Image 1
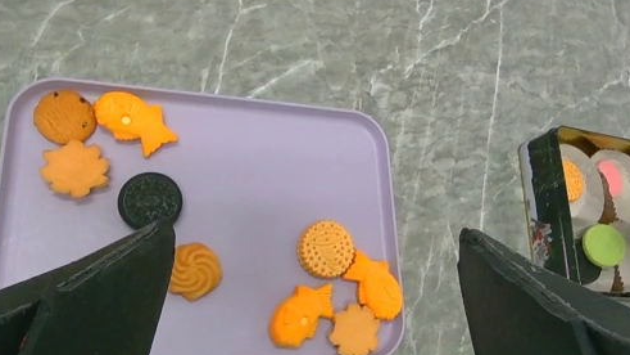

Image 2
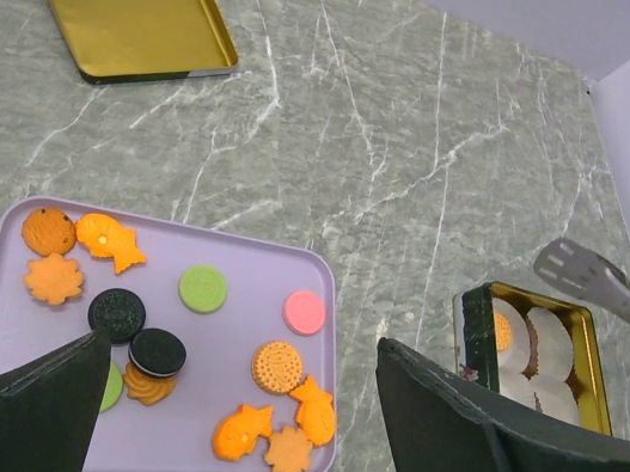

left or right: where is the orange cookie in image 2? left
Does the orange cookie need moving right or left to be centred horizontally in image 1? right
